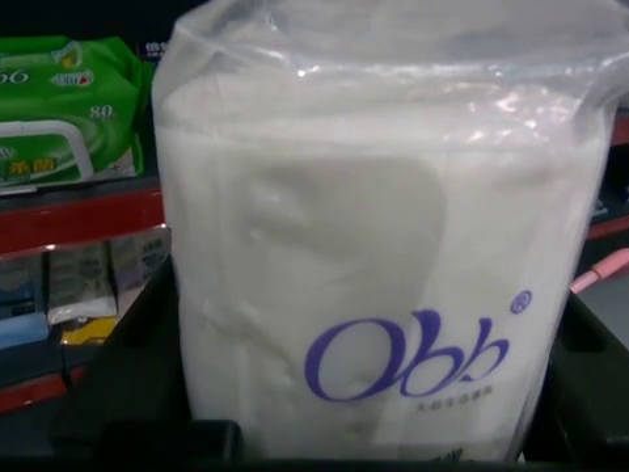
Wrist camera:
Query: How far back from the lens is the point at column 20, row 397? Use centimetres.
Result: About 64.2 cm from the camera.
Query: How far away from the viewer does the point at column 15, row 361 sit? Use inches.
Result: Close to 25.2 in.
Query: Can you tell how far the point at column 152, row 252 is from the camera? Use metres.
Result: It's 0.702 m away.
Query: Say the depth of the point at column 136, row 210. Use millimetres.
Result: I'd estimate 377 mm.
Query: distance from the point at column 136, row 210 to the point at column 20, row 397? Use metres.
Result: Around 0.473 m.
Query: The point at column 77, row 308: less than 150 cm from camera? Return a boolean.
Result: True
